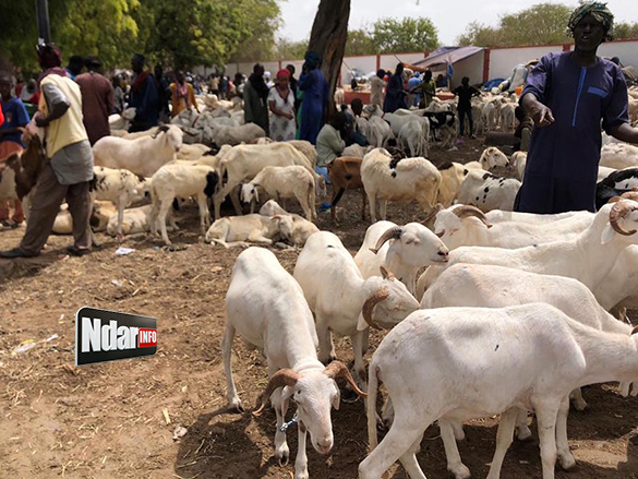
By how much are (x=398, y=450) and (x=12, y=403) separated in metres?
3.04

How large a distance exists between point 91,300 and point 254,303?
9.50 ft

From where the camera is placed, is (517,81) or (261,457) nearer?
(261,457)

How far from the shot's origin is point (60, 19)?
1600 cm

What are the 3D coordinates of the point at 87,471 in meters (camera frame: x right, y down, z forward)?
(-1.41, 1.41, 3.74)

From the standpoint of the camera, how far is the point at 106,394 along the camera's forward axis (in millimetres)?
4618

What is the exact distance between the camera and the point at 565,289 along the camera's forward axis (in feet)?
11.9

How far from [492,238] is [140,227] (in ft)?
17.8

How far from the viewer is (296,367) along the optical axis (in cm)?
351

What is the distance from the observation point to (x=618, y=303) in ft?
15.0

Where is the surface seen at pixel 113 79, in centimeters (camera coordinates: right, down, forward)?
(-715, -559, 2148)

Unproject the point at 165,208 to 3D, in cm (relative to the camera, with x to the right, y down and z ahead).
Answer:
(-205, -41, 823)

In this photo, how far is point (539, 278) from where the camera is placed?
146 inches

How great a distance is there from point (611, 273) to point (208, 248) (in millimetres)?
5022

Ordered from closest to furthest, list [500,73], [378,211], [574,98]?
1. [574,98]
2. [378,211]
3. [500,73]

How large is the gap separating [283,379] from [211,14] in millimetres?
37184

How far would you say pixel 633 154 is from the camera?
8.56m

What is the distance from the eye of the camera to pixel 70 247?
7686 millimetres

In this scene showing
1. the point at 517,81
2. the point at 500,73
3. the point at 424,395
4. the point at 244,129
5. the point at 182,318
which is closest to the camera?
the point at 424,395

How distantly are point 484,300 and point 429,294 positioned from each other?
379 mm

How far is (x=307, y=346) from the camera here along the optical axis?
3683 millimetres

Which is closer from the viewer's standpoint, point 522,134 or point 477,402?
point 477,402

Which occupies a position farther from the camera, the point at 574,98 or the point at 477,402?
the point at 574,98
